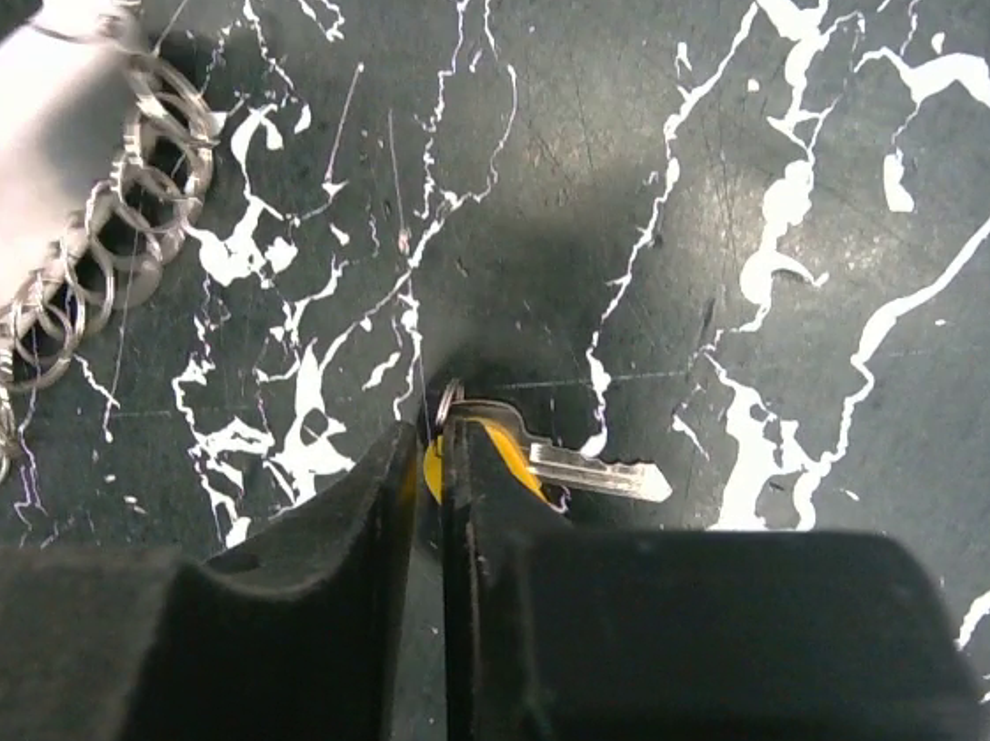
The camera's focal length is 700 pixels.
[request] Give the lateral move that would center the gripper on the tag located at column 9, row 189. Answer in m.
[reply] left 0.105 m
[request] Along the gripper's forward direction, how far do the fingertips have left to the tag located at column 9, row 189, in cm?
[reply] 6.0 cm
